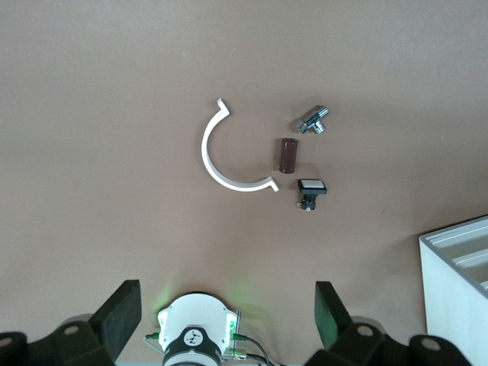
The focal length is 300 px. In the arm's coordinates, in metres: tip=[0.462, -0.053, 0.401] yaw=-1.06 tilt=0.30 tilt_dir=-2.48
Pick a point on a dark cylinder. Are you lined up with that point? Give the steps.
Dark cylinder: pixel (288, 144)
Going straight down, the gripper lands at: (229, 135)
Error right in the image ≈ 0.106 m
Error up in the image ≈ -0.014 m
Image right, in the arm's axes = (cos(yaw), sin(yaw)) = (cos(-1.06), sin(-1.06)) = (0.489, -0.872)
Image up, in the arm's axes = (-sin(yaw), cos(yaw)) = (0.872, 0.489)
Move = error right × image right + error up × image up = 0.106 × (0.489, -0.872) + (-0.014) × (0.872, 0.489) = (0.040, -0.099) m
Goal = tip + move = (0.462, -0.053) + (0.040, -0.099) = (0.502, -0.152) m
Length of the move = √(0.040² + (-0.099)²) = 0.107 m
Lined up (within 0.02 m)? 0.107 ≥ 0.02, so no
